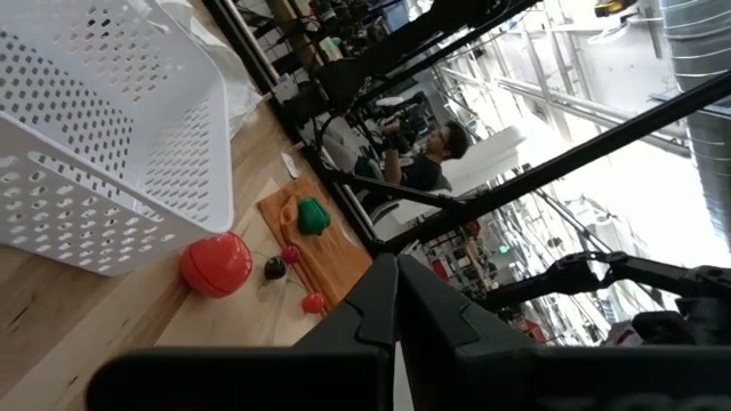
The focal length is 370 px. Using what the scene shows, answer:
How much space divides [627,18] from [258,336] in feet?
11.42

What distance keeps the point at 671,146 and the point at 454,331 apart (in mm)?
3399

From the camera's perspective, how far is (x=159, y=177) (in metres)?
0.29

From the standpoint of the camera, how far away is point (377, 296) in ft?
0.25

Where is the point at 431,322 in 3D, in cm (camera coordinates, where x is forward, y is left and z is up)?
(6.9, -1.2, -2.1)

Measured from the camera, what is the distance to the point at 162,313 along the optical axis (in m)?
0.26

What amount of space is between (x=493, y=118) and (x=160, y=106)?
429.8cm

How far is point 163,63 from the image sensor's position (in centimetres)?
31.2

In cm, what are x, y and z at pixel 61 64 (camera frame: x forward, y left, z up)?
(28.1, 23.5, 11.1)

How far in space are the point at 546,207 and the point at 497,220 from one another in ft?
1.81

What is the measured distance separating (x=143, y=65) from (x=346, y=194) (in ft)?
1.82

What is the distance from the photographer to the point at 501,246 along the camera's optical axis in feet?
13.67

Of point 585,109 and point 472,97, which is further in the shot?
point 472,97

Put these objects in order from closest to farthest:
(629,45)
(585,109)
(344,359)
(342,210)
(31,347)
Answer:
1. (344,359)
2. (31,347)
3. (342,210)
4. (629,45)
5. (585,109)

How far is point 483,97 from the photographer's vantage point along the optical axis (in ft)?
13.81

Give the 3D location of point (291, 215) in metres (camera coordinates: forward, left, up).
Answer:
(0.526, 0.108, -0.009)

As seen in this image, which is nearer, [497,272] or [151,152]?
[151,152]

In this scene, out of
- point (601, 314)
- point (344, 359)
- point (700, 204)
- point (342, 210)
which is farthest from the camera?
point (601, 314)

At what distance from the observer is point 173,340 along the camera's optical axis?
25.6 cm

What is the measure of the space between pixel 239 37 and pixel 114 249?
0.59m

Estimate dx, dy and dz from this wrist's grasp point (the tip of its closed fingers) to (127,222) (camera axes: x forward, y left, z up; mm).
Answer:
(78, 133, 12)

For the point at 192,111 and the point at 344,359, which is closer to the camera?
the point at 344,359

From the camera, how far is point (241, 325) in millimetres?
328

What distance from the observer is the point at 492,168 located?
11.960 ft

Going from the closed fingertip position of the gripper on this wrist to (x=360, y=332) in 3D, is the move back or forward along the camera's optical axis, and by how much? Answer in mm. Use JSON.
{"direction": "back", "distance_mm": 48}

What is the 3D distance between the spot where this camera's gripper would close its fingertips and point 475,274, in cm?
423.3

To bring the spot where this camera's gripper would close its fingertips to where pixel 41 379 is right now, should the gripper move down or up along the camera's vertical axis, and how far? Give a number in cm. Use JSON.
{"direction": "down", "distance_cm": 6.4}
